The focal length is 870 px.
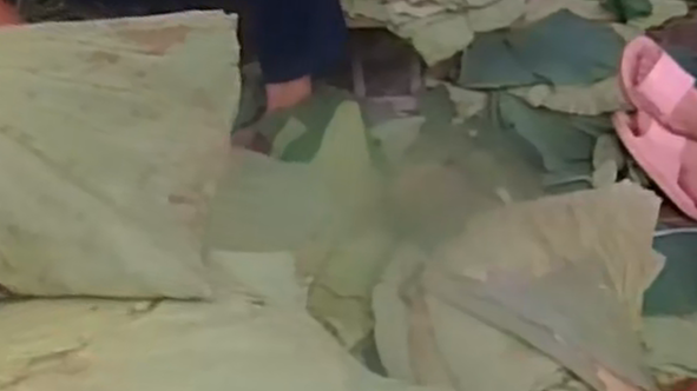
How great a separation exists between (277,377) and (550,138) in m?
0.931

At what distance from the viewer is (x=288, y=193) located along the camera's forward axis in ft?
4.816

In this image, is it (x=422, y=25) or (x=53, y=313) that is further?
(x=422, y=25)

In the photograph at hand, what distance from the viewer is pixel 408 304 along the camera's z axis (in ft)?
3.770

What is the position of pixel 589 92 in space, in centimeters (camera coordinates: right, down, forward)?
(45.7, -19.5, 162.4)

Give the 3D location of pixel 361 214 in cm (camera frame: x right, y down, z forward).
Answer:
(2.3, 3.2, 140.9)

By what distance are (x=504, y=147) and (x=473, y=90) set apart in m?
0.222

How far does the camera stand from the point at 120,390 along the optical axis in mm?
660

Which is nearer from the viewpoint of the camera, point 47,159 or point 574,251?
point 47,159

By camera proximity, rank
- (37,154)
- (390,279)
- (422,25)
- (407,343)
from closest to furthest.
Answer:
(37,154), (407,343), (390,279), (422,25)

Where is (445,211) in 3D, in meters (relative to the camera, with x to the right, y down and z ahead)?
(0.154, 0.025, 1.359)

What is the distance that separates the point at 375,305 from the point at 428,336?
4.01 inches

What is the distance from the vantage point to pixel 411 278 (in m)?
1.230

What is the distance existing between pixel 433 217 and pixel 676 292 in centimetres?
38.0

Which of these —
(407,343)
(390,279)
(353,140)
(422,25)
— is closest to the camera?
(407,343)

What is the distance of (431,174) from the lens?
4.741ft

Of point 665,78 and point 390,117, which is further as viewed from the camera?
point 390,117

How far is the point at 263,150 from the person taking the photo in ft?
4.989

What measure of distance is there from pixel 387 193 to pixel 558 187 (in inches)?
10.94

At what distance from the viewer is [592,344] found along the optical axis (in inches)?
43.79

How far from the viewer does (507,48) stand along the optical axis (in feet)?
5.836

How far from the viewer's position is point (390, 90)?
1.692 m

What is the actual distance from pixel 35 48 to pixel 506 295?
0.683 m
